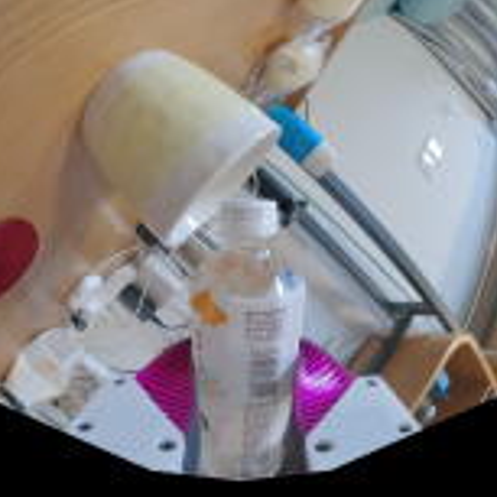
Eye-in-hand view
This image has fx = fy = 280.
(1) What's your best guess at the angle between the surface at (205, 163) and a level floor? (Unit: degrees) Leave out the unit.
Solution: 89
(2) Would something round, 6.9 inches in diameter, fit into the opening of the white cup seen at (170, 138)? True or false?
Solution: False
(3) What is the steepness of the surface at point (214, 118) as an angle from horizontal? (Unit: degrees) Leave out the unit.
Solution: 87
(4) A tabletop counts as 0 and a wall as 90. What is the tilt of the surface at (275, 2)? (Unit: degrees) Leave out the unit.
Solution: 0
